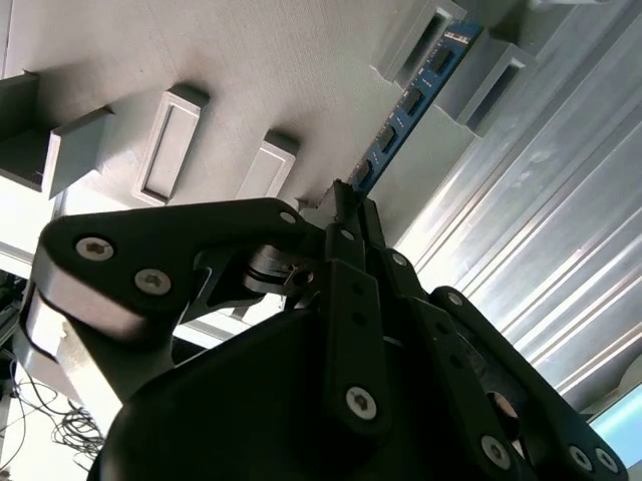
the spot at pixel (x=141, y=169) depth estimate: 19.2 centimeters
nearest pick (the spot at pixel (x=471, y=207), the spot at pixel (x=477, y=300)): The spot at pixel (x=471, y=207)
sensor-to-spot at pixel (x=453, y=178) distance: 21.0 centimeters
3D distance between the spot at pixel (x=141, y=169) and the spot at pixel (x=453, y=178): 15.8 centimeters
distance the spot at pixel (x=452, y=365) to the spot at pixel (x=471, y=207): 15.3 centimeters
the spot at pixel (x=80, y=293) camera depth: 6.8 centimeters
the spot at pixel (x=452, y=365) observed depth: 8.2 centimeters
